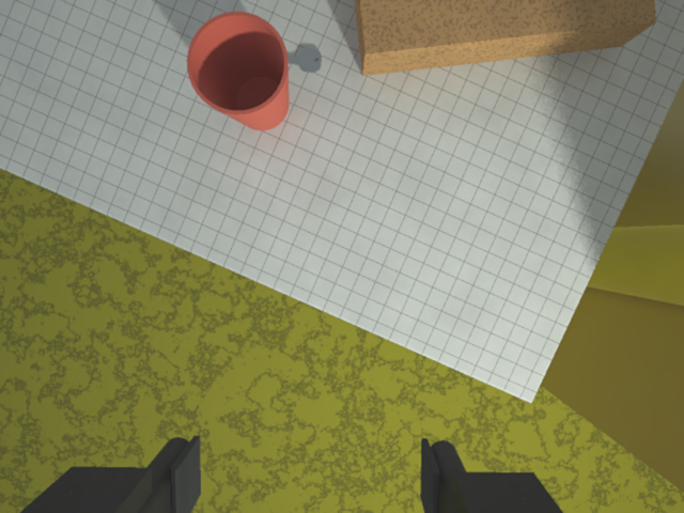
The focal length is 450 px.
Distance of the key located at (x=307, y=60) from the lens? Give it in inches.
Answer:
17.6 in
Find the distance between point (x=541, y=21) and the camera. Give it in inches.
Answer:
15.6 in
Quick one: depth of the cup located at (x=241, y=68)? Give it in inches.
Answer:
16.7 in
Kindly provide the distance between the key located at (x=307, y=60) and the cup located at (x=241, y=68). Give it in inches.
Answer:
2.6 in
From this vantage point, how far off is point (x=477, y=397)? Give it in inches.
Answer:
52.4 in
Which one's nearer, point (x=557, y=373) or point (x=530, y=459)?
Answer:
point (x=557, y=373)
